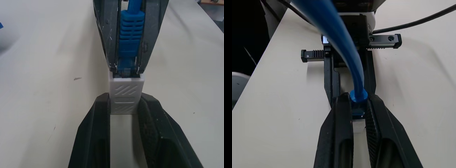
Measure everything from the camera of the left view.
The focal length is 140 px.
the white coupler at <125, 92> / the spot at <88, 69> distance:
82 mm
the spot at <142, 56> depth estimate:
68 mm
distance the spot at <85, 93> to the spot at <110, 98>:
49 mm
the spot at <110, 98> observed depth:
84 mm
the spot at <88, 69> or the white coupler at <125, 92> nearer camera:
the white coupler at <125, 92>
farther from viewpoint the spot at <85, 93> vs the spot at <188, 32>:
the spot at <188, 32>
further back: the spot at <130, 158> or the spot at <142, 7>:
the spot at <130, 158>
